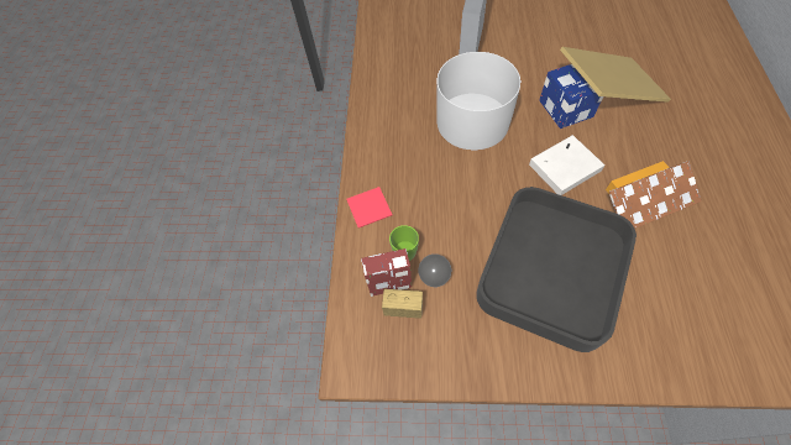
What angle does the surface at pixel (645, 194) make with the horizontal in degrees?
32
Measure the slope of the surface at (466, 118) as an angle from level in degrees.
90
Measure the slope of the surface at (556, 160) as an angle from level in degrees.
0
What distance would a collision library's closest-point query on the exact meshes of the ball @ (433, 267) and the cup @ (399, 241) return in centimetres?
1.9
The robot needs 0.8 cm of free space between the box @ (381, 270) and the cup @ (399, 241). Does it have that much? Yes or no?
yes
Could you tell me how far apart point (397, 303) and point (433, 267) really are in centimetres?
8.3
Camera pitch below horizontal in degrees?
61
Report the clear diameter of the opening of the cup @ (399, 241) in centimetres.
4.7
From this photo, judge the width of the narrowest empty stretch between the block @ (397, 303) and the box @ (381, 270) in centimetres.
0.8
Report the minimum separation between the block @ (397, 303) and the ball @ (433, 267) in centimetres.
2.0
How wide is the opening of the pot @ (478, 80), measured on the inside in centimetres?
15.5
